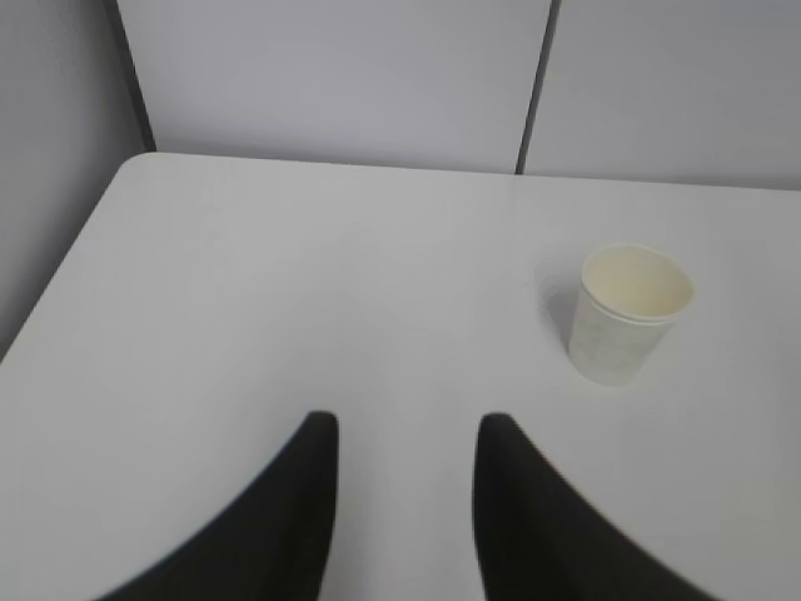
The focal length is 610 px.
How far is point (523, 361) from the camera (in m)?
0.468
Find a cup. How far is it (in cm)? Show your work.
Position in the image: (635, 293)
Edges: (574, 363), (659, 252)
Span in pixels = √((659 - 574)² + (363 - 252)²) = 140 px
Physical span ≈ 10.1 cm
Distance = focal length × physical span / span in pixels = 610 × 10.1 / 140 = 44.0 cm
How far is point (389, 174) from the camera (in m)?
0.633
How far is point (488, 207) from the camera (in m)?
0.602
